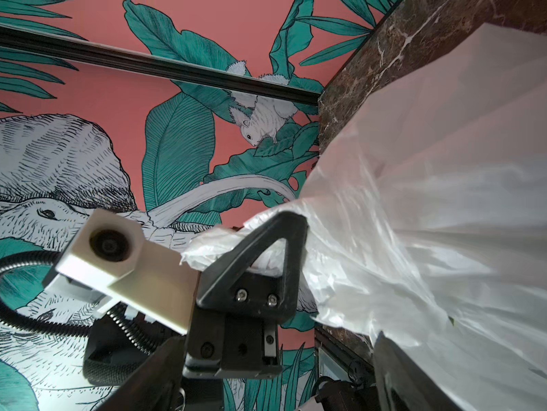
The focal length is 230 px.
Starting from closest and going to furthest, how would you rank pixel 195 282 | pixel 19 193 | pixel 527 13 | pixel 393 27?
pixel 195 282 → pixel 527 13 → pixel 393 27 → pixel 19 193

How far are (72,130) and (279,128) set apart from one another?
57.1 cm

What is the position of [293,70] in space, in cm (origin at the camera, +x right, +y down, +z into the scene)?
(6.1, -38.4, 70.9)

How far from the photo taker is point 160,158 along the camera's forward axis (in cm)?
65.8

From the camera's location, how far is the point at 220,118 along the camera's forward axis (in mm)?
730

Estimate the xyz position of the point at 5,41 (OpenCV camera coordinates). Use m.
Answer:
(-0.652, -0.371, 0.585)

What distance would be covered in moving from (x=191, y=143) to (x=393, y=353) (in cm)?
71.1

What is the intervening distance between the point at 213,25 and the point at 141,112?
0.962 ft

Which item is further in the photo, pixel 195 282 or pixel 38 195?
pixel 38 195

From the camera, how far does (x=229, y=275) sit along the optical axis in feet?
0.435

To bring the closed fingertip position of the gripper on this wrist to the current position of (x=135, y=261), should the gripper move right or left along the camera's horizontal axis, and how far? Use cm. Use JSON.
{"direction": "left", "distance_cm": 8.3}

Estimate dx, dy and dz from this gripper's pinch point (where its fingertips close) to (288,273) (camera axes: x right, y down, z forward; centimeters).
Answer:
(0.7, -1.3, 5.0)

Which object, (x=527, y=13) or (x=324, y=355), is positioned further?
(x=324, y=355)

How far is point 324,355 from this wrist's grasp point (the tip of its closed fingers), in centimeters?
71.5

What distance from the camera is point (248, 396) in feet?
2.175

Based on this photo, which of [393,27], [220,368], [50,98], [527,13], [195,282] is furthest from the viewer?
[50,98]

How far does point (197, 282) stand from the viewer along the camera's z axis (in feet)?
0.552

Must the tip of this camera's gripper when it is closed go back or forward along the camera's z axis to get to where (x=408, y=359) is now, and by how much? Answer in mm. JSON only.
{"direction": "back", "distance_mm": 23}

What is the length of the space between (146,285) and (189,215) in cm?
54.2

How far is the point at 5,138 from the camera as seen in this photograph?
1.842ft

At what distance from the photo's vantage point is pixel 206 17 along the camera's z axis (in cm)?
55.6

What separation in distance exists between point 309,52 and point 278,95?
0.173 meters

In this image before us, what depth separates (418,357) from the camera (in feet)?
0.574

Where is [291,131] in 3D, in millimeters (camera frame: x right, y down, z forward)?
(65, -238, 802)

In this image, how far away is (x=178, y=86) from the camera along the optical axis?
705mm

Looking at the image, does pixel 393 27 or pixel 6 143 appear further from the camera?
pixel 6 143

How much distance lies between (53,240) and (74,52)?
0.458m
